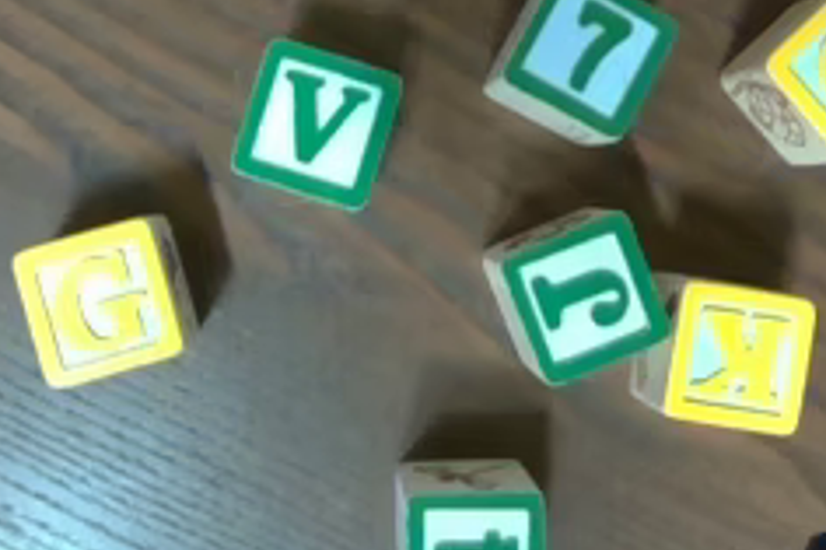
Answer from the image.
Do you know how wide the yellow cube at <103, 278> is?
33 millimetres
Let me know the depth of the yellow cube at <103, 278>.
Roughly 241 millimetres.
